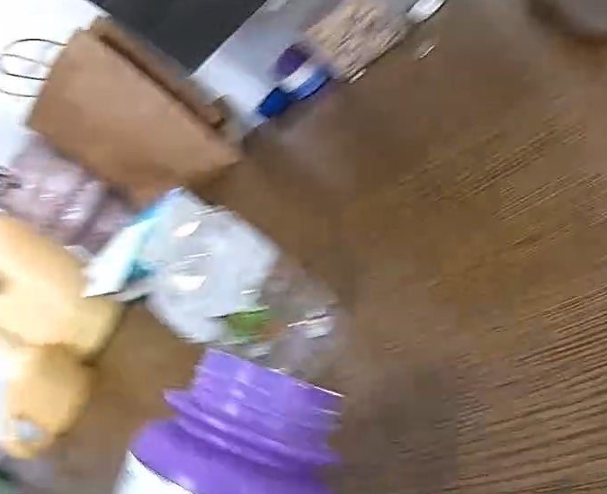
Question: If you stretched a string from the spot at pixel (263,57) straight to the point seen at (228,282), how long would it be in m?
Answer: The Euclidean distance from the spot at pixel (263,57) to the point seen at (228,282) measures 0.485 meters.

Question: From where this photo was taken, how far away is the spot at pixel (480,349) in m?
Answer: The spot at pixel (480,349) lies at roughly 0.225 meters from the camera.

Question: Would you say the spot at pixel (384,289) or the point seen at (228,282) is farther from the camera?
Answer: Of the pair the spot at pixel (384,289) and the point seen at (228,282), the one farther out is the spot at pixel (384,289).

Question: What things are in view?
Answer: A paper bag, a purple bottle, clear plastic packaging, a yellowish object and a brown wood-grain surface.

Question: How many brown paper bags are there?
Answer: One paper bag.

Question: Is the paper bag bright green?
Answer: No, the paper bag is brown.

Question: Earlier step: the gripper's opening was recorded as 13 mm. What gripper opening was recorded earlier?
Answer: The recorded gripper opening was 13 mm.

